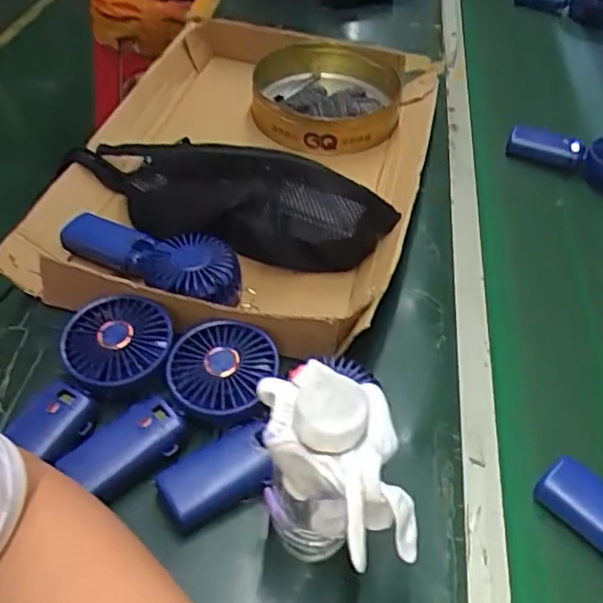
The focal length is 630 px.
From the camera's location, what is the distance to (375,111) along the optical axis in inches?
30.36

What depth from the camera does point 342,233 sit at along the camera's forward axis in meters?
0.60

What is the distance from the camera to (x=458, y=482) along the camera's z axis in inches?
19.41

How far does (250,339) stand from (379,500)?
201mm

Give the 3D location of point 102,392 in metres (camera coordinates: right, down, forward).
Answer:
(-0.159, 0.073, 0.506)

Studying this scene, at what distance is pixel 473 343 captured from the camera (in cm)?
58.2

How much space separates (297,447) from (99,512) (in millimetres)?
143

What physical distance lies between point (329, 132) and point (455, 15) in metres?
0.41

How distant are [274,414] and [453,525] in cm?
18.5

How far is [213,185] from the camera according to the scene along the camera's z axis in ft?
1.94

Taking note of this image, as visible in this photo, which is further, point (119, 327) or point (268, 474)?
point (119, 327)

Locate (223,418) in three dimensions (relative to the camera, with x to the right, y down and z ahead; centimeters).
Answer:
(-5.9, 8.8, 48.0)

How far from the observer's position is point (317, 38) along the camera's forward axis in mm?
811

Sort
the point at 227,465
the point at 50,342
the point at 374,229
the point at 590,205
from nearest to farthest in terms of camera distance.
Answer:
the point at 227,465
the point at 50,342
the point at 374,229
the point at 590,205

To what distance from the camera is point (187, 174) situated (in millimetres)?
608

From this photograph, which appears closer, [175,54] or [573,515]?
[573,515]

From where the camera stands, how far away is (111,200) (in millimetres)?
663

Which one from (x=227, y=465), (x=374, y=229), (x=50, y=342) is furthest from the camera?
(x=374, y=229)

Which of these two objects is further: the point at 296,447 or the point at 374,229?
the point at 374,229

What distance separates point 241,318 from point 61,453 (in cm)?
17.0

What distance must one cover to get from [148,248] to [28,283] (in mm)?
112

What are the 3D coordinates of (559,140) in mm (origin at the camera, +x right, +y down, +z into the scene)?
(320, -200, 788)

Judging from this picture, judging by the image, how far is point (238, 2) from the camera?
973mm
